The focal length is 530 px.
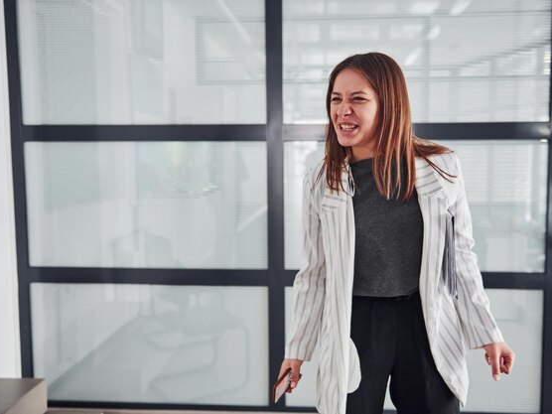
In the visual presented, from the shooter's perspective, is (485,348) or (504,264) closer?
(485,348)

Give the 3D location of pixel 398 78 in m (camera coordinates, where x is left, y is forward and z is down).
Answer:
(-0.33, 1.44, -0.35)

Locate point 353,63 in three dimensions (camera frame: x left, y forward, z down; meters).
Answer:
(-0.21, 1.45, -0.39)

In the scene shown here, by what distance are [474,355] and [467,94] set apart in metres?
1.25

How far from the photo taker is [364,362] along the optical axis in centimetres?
144

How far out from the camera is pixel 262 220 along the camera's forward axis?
2.59m

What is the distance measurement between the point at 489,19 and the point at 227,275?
1.71 m

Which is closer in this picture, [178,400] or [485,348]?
[485,348]

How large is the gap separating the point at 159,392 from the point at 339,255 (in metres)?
1.70

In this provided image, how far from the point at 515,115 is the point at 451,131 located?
11.8 inches

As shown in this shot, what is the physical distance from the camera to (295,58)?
98.5 inches

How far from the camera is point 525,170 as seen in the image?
2.47 m

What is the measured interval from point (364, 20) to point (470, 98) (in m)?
0.61

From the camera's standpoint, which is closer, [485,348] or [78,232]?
[485,348]

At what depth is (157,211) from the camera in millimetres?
2637

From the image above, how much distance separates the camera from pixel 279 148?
8.34ft

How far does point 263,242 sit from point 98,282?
33.7 inches

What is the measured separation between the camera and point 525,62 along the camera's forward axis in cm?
242

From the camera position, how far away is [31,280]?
2.72 meters

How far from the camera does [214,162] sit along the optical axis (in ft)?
8.50

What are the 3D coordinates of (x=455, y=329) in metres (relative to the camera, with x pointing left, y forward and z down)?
(-0.49, 1.45, 0.33)
